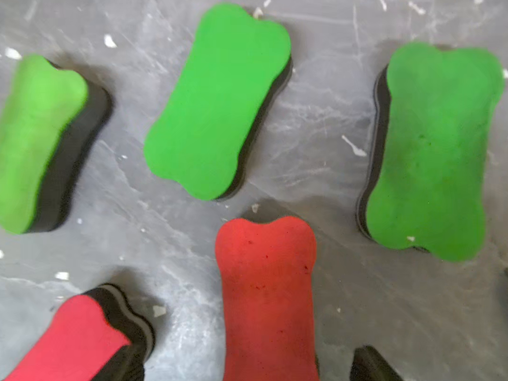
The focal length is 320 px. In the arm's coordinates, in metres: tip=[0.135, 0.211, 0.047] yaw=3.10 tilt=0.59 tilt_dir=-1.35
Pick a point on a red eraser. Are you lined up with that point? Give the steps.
Red eraser: at (264, 255)
Spot straight below the gripper: (253, 336)
Error right in the image ≈ 0.004 m
Error up in the image ≈ 0.027 m
Image right, in the arm's axes = (cos(yaw), sin(yaw)) = (cos(3.10), sin(3.10)) = (-0.999, 0.042)
Image up, in the arm's axes = (-sin(yaw), cos(yaw)) = (-0.042, -0.999)
Move = error right × image right + error up × image up = 0.004 × (-0.999, 0.042) + 0.027 × (-0.042, -0.999) = (-0.005, -0.027) m
New position = tip + move = (0.135, 0.211) + (-0.005, -0.027) = (0.130, 0.184) m
Length of the move = √((-0.005)² + (-0.027)²) = 0.027 m
Lined up (within 0.02 m)? 0.027 ≥ 0.02, so no
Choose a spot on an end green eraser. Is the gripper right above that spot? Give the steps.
End green eraser: at (57, 110)
Spot straight below the gripper: (253, 336)
Error right in the image ≈ -0.084 m
Error up in the image ≈ 0.082 m
Image right, in the arm's axes = (cos(yaw), sin(yaw)) = (cos(3.10), sin(3.10)) = (-0.999, 0.042)
Image up, in the arm's axes = (-sin(yaw), cos(yaw)) = (-0.042, -0.999)
Move = error right × image right + error up × image up = -0.084 × (-0.999, 0.042) + 0.082 × (-0.042, -0.999) = (0.080, -0.085) m
New position = tip + move = (0.135, 0.211) + (0.080, -0.085) = (0.215, 0.126) m
Length of the move = √(0.080² + (-0.085)²) = 0.117 m
Lined up (within 0.02 m)? 0.117 ≥ 0.02, so no
